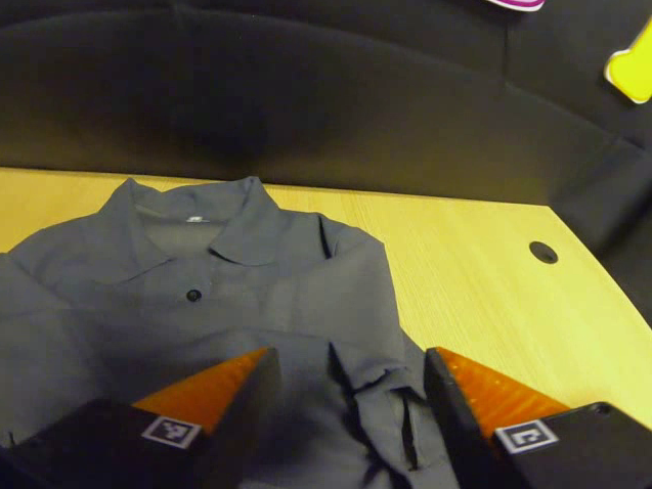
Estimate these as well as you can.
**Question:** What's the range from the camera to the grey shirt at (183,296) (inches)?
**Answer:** 11.2 in

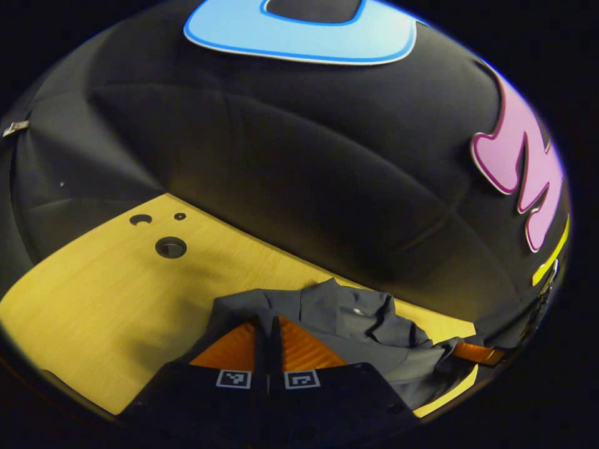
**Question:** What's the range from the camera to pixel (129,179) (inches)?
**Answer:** 13.2 in

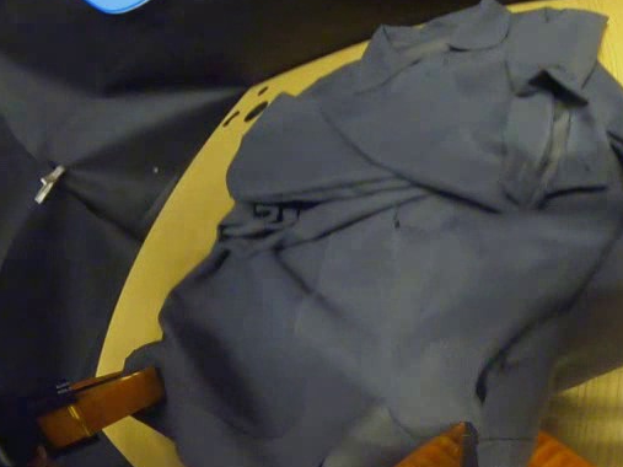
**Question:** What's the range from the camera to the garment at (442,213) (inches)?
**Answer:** 10.0 in

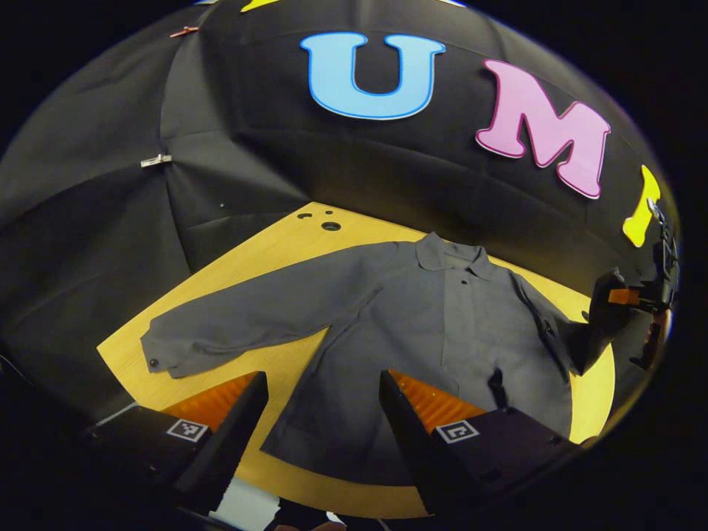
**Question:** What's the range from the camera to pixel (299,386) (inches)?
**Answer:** 10.2 in

